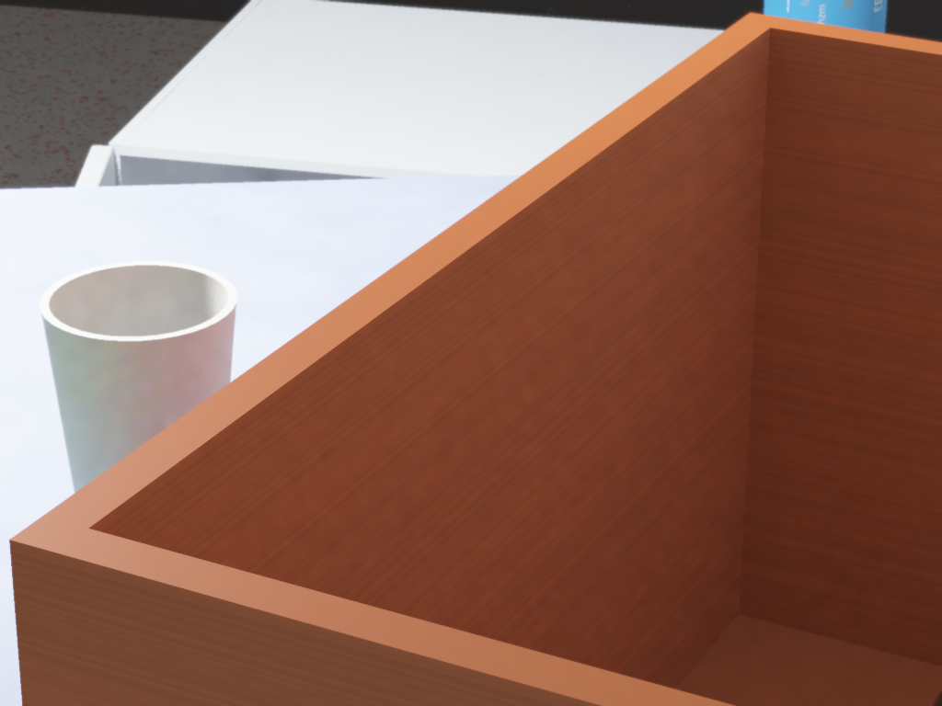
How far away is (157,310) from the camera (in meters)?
0.984

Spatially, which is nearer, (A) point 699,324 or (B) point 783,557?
(A) point 699,324

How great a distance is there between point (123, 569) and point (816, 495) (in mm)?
421

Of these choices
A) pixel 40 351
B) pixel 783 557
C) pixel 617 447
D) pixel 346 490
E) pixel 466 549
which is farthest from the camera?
pixel 40 351

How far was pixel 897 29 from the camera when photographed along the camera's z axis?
4.050 meters

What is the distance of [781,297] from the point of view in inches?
35.13

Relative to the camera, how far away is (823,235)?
876 millimetres

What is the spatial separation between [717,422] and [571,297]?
14.6 centimetres

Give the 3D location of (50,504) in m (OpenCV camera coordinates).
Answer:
(-0.161, 0.058, 1.028)

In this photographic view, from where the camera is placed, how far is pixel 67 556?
0.544 m

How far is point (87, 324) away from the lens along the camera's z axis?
3.203 feet

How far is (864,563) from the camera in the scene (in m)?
0.916

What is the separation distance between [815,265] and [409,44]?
1.051m

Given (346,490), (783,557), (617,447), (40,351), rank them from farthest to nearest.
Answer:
(40,351) → (783,557) → (617,447) → (346,490)

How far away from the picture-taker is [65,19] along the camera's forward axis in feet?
14.106

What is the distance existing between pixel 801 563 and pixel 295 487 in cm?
33.7

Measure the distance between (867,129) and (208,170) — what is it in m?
1.100

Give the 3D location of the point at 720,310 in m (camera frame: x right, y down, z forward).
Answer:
(0.081, -0.014, 0.869)

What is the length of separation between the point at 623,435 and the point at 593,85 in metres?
1.034

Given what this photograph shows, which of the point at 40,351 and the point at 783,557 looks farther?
the point at 40,351

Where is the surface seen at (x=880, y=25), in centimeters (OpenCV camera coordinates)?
(26.9, -21.6, 176.2)

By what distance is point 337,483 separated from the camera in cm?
65.1
